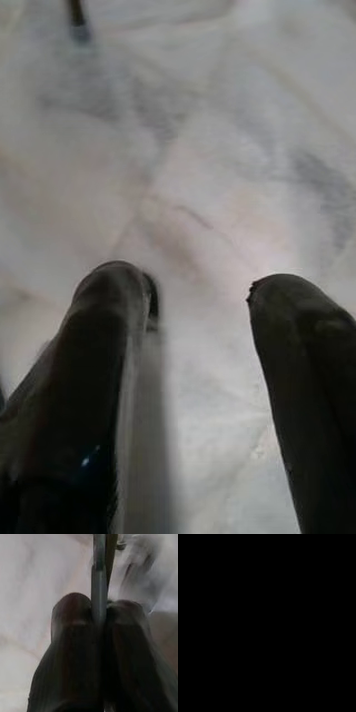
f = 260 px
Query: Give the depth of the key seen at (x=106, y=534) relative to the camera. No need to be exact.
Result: 9cm
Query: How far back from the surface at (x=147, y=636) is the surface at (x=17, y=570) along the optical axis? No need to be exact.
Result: 53cm
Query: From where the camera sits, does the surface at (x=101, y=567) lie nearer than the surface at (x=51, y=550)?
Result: yes
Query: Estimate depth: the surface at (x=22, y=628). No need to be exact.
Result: 62cm
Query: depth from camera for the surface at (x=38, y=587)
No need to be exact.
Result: 61cm
